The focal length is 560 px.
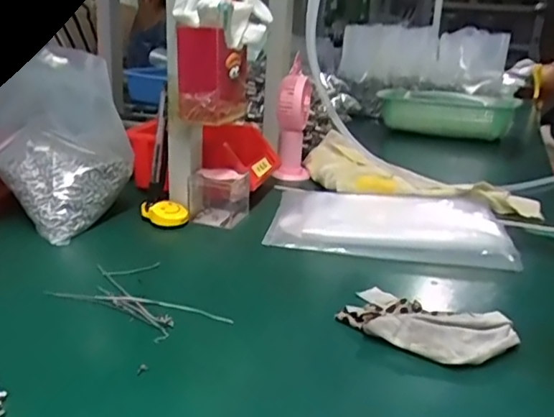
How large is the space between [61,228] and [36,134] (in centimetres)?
11.1

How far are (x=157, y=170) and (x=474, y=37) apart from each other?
154.5 cm

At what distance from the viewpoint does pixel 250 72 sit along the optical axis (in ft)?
3.29

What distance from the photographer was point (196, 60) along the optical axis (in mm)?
590

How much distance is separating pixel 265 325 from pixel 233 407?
0.10 m

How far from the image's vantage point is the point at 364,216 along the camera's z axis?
651 millimetres

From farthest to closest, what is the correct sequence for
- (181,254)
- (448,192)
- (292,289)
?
(448,192) > (181,254) > (292,289)

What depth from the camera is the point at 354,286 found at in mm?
555

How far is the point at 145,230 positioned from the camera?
657 millimetres

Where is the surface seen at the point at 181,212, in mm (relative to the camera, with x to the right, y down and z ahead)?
(-111, 5, 653)

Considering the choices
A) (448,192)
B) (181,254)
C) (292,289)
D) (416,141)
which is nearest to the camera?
(292,289)

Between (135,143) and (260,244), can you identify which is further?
(135,143)

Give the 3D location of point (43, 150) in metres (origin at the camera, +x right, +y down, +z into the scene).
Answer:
(-0.256, -0.063, 0.618)

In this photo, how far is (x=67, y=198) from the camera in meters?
0.61

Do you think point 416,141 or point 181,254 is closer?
point 181,254

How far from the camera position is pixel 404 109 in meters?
1.32

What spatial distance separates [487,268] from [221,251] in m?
0.28

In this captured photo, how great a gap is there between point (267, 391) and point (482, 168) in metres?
0.79

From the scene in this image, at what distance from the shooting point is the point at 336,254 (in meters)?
0.57

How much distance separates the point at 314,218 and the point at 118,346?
260 mm

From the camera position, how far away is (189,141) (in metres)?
0.66

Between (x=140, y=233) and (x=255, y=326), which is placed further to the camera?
(x=140, y=233)

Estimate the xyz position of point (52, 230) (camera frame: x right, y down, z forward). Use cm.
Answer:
(-23.8, 2.3, 59.8)
